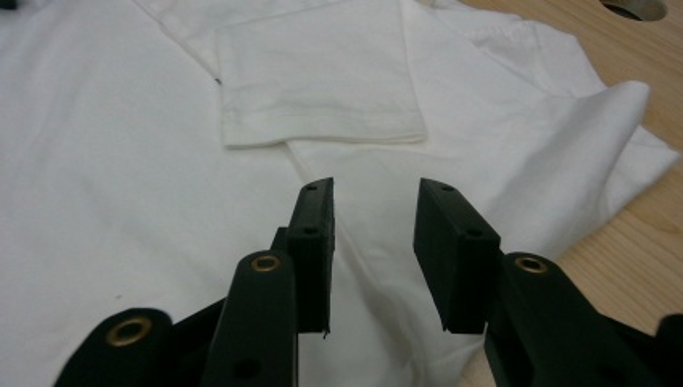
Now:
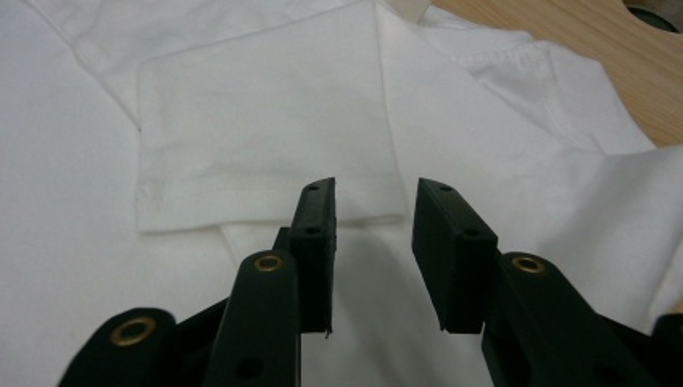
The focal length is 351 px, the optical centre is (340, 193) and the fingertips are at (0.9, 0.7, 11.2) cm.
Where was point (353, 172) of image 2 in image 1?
[384, 108]
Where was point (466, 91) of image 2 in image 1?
[470, 55]
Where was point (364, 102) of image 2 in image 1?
[391, 61]
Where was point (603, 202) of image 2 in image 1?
[572, 125]
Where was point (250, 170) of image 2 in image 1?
[307, 103]
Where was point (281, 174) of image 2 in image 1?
[331, 107]
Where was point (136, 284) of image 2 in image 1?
[224, 181]
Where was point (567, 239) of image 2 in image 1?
[547, 150]
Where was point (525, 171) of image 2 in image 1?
[516, 111]
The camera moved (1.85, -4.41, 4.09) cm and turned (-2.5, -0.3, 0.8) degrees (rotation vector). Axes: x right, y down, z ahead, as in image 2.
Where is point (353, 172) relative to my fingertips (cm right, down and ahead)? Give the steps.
In image 1: (384, 108)
Lens distortion: small
With the camera's turn undone = (384, 108) rotated by (2.5, 0.3, -0.8) degrees = (385, 91)
Shift in y = 91 - 172 = -81 px
Pixels from centre = 91 - 193 = -102 px
Depth = (focal length × move down - pixels from centre × move ahead) / shift = (351 × (-4.41) - (-102) × 4.09) / (-81) = (-1547.91 - (-417.18)) / (-81) = -1130.73 / (-81) = 14.0 cm
Right of the camera = (x - centre x) × depth / focal length = (353 - 340) × 14.0 / 351 = 0.5 cm
Down from the camera = (y - centre y) × depth / focal length = (172 - 193) × 14.0 / 351 = -0.8 cm
From the fingertips = (right, down, depth) - fingertips = (0.5, -0.8, 14.0) - (0.9, 0.7, 11.2) = (-0.4, -1.5, 2.8) cm
Between the fingers? no
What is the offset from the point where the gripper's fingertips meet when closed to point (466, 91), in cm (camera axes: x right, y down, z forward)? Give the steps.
In image 1: (470, 55)
Lens distortion: small
With the camera's turn undone = (470, 55) rotated by (2.5, 0.3, -0.8) degrees = (472, 35)
Shift in y = 35 - 91 = -56 px
Pixels from centre = 35 - 193 = -158 px
Depth = (focal length × move down - pixels from centre × move ahead) / shift = (351 × (-4.41) - (-158) × 4.09) / (-56) = (-1547.91 - (-646.22)) / (-56) = -901.69 / (-56) = 16.1 cm
Right of the camera = (x - centre x) × depth / focal length = (466 - 340) × 16.1 / 351 = 5.8 cm
Down from the camera = (y - centre y) × depth / focal length = (91 - 193) × 16.1 / 351 = -4.7 cm
From the fingertips = (right, down, depth) - fingertips = (5.8, -4.7, 16.1) - (0.9, 0.7, 11.2) = (4.9, -5.4, 4.9) cm
Between the fingers? no
